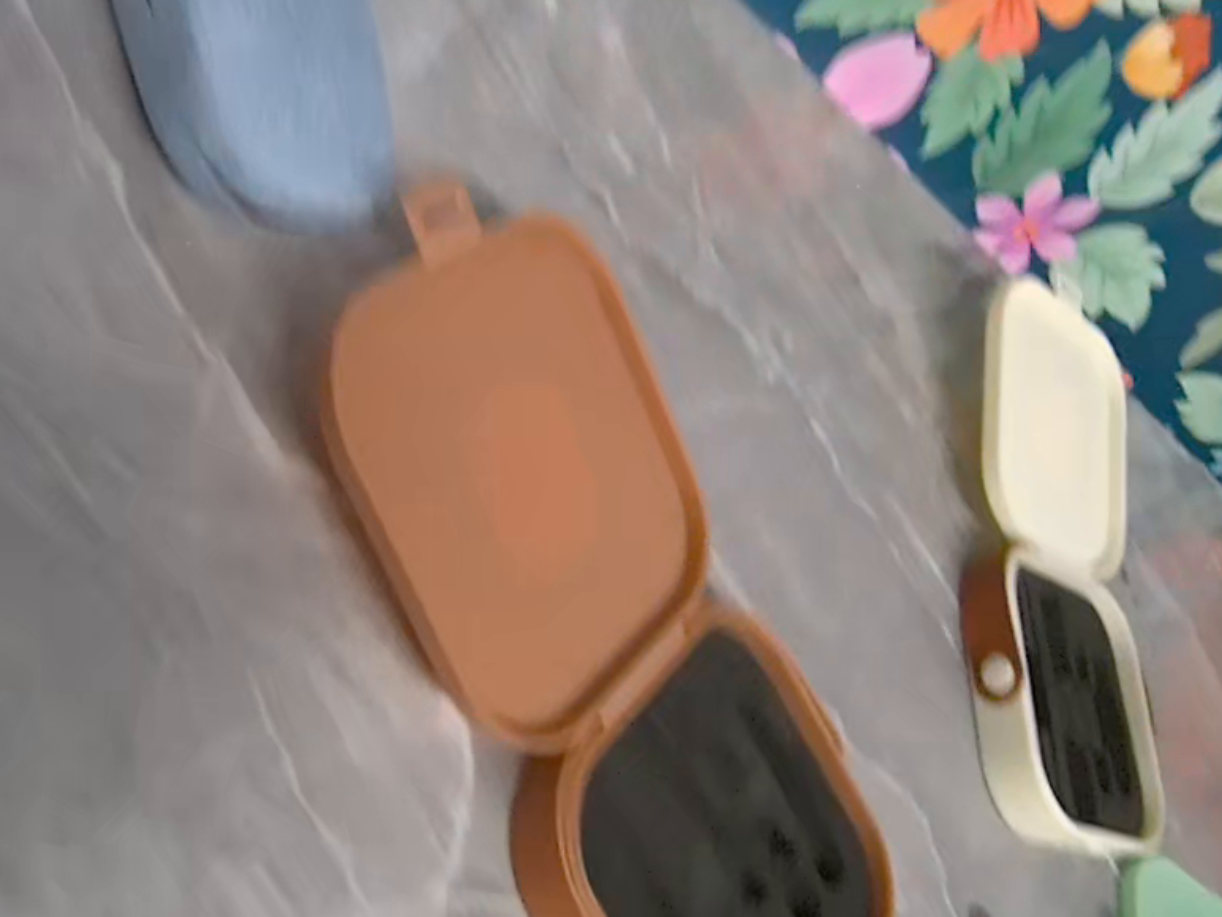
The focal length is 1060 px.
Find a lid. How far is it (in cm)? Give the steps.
Position in the image: (1058, 383)
Edge pixels: (1053, 290), (1053, 562)
Size in the image = 562 - 290 = 272 px
Physical size ~ 11.6 cm
Distance from the camera = focal length * physical size / size in the image = 1060 * 11.6 / 272 = 45.2 cm
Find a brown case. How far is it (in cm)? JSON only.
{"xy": [500, 422], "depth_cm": 25.4}
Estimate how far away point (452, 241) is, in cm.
25.0
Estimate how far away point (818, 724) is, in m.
0.31
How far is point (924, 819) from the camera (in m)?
0.36
